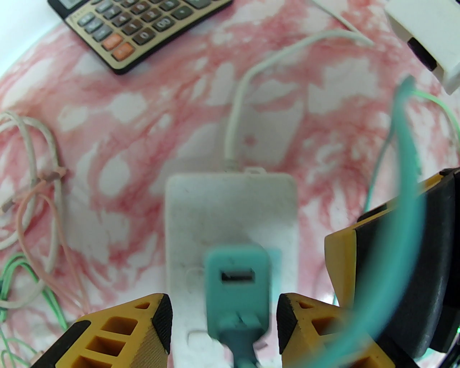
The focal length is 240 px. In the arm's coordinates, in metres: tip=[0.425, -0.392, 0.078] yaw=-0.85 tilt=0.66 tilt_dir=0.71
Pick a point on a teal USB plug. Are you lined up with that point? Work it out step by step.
Teal USB plug: pixel (237, 271)
Where the gripper would land if lowered straight down: (210, 296)
Error right in the picture ≈ 0.011 m
Error up in the picture ≈ 0.012 m
Picture right, in the arm's axes = (cos(yaw), sin(yaw)) = (cos(-0.85), sin(-0.85)) = (0.660, -0.751)
Picture up, in the arm's axes = (-sin(yaw), cos(yaw)) = (0.751, 0.660)
Move = error right · picture right + error up · picture up = 0.011 · (0.660, -0.751) + 0.012 · (0.751, 0.660) = (0.016, 0.000) m
Target = tip + move = (0.425, -0.392) + (0.016, 0.000) = (0.441, -0.392) m
Length of the move = √(0.016² + 0.000²) = 0.016 m
Lined up (within 0.02 m)? 0.016 < 0.02, so yes
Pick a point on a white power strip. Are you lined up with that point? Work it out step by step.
White power strip: pixel (211, 210)
Where the gripper would land if lowered straight down: (210, 296)
Error right in the picture ≈ 0.001 m
Error up in the picture ≈ 0.040 m
Picture right, in the arm's axes = (cos(yaw), sin(yaw)) = (cos(-0.85), sin(-0.85)) = (0.660, -0.751)
Picture up, in the arm's axes = (-sin(yaw), cos(yaw)) = (0.751, 0.660)
Move = error right · picture right + error up · picture up = 0.001 · (0.660, -0.751) + 0.040 · (0.751, 0.660) = (0.031, 0.026) m
Target = tip + move = (0.425, -0.392) + (0.031, 0.026) = (0.456, -0.366) m
Length of the move = √(0.031² + 0.026²) = 0.040 m
Lined up (within 0.02 m)? 0.040 ≥ 0.02, so no
